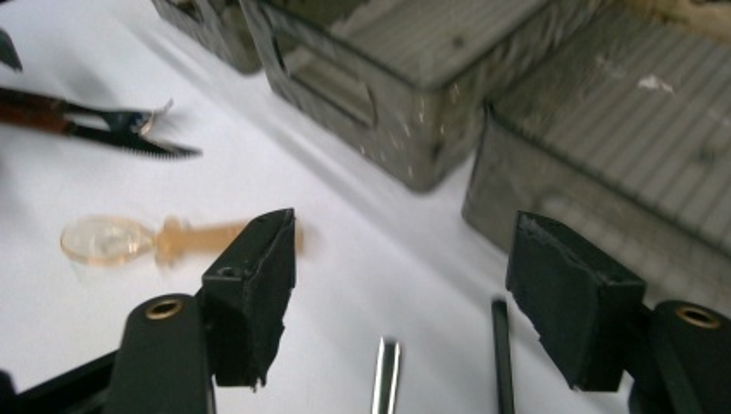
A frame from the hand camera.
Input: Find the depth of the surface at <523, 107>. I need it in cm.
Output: 16.9 centimeters.
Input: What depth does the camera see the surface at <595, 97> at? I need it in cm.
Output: 24.2 centimeters.
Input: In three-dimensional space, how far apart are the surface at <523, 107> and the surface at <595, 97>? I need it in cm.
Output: 11.0 centimeters.
